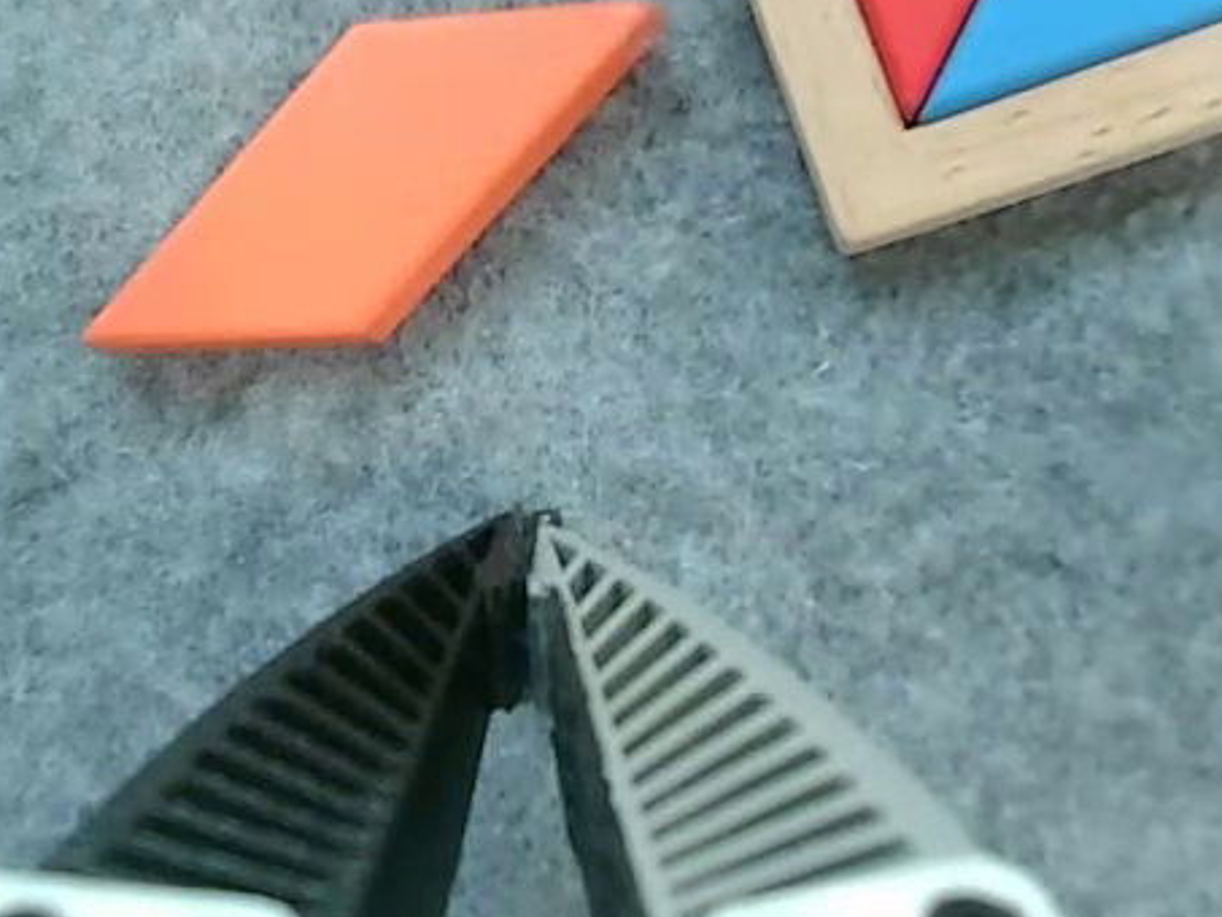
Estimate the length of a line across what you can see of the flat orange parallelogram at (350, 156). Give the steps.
Physical size: about 2.6 cm
Edge pixels: (287, 99), (462, 256)
Size in pixels = sqrt((462 - 287)^2 + (256 - 99)^2) = 235 px
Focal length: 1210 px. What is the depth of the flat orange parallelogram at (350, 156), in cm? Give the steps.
Distance = focal length * physical size / size in pixels = 1210 * 2.6 / 235 = 13.4 cm
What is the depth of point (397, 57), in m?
0.13
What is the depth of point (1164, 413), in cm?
12.4
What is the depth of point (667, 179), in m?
0.14
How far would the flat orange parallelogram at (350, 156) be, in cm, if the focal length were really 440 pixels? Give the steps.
Distance = focal length * physical size / size in pixels = 440 * 2.6 / 235 = 4.9 cm
